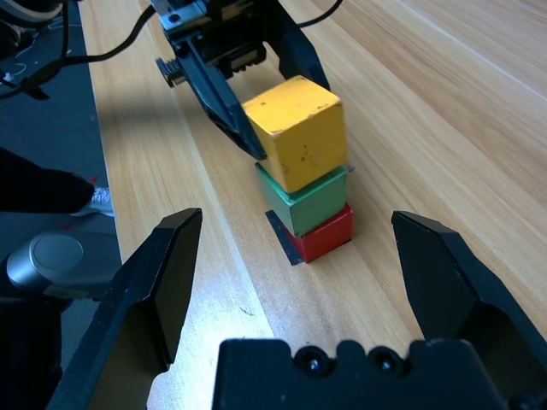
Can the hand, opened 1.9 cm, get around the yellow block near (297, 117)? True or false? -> false
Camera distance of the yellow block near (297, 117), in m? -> 0.162 m
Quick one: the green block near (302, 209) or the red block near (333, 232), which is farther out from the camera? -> the red block
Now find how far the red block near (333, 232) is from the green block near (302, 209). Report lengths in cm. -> 4.5 cm
